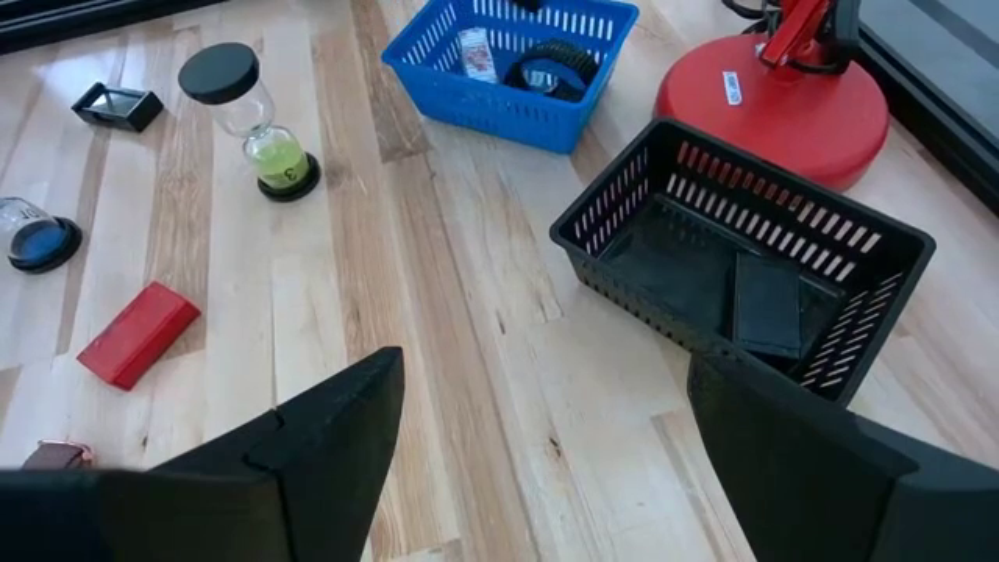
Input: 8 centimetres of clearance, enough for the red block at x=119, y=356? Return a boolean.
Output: True
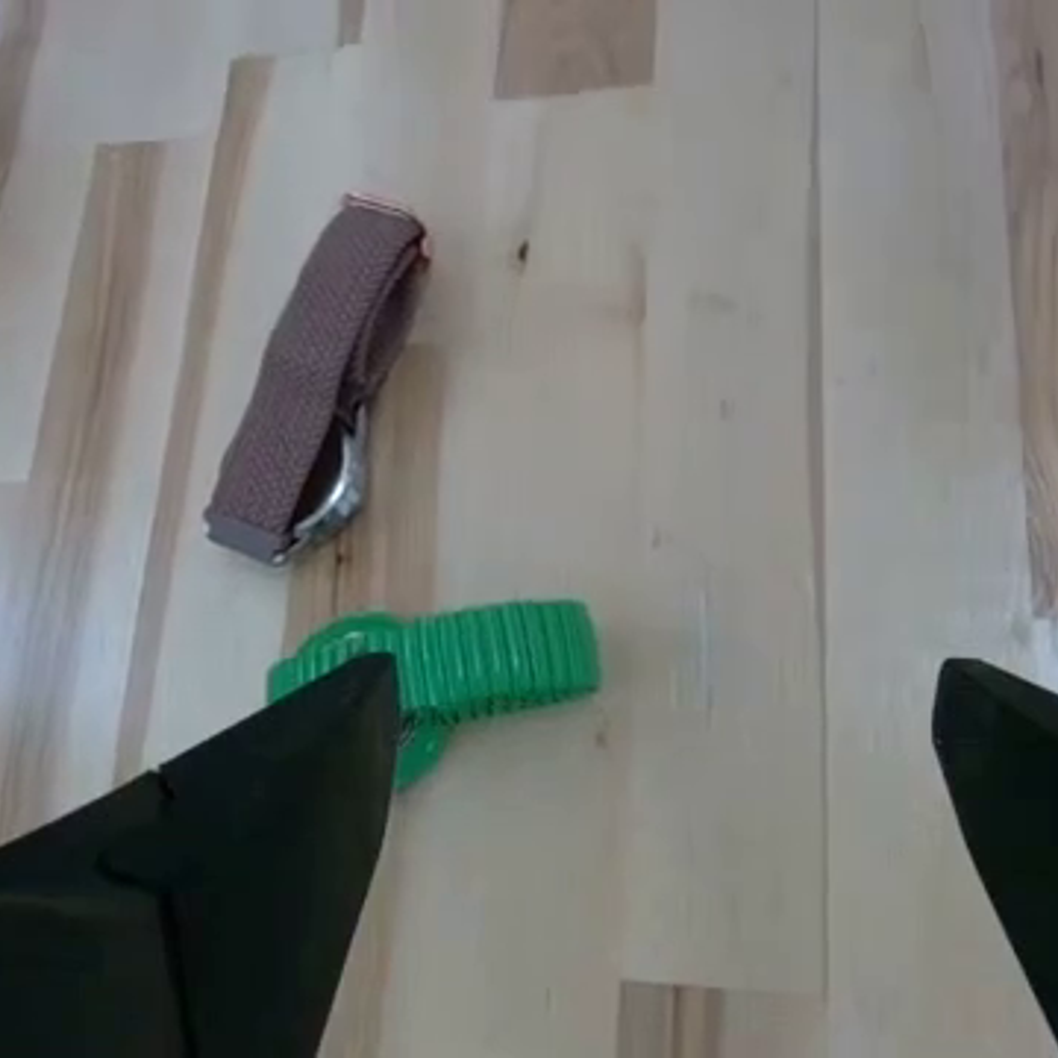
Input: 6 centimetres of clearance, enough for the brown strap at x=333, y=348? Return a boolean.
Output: True
